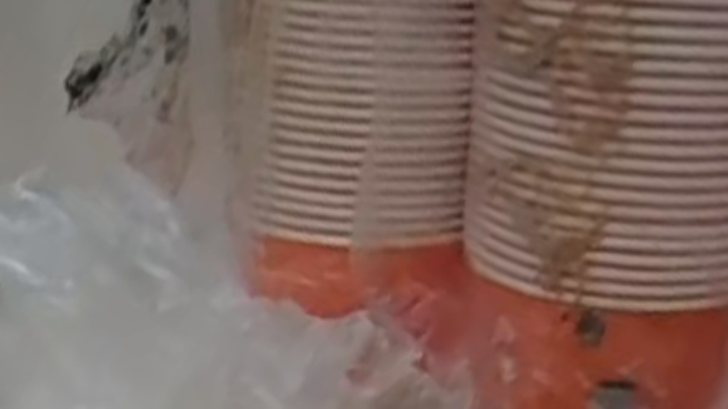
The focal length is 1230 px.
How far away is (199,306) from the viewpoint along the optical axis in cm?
67.0

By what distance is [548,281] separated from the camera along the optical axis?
0.616 meters

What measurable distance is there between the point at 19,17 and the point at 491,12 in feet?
1.045

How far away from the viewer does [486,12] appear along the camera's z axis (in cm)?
66.0

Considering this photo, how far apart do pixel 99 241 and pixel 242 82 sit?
11.9cm

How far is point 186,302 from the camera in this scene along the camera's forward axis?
0.661 m

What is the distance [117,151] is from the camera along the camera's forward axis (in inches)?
32.87

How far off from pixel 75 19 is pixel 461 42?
0.284 metres

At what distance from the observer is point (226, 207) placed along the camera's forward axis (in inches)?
28.65

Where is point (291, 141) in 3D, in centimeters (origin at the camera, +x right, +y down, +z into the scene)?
(-4.1, -3.6, 69.5)

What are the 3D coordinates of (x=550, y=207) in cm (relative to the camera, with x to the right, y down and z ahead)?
(9.3, 0.2, 60.9)

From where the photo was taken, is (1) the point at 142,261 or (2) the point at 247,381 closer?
(2) the point at 247,381

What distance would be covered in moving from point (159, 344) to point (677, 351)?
269 mm

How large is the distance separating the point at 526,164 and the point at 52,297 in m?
0.255

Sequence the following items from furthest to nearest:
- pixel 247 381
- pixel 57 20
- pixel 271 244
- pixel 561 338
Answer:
pixel 57 20 > pixel 271 244 > pixel 561 338 > pixel 247 381

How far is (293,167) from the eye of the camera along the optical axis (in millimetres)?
698

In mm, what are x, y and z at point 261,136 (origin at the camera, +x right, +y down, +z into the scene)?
(-58, -39, 699)

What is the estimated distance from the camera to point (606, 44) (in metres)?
0.572

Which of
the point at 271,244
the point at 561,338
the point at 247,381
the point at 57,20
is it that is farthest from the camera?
the point at 57,20

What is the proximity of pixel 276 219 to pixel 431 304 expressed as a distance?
10.1 centimetres

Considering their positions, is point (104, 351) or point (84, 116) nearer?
point (104, 351)

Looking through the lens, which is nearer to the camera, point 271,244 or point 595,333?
point 595,333

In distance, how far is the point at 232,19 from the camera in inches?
27.33
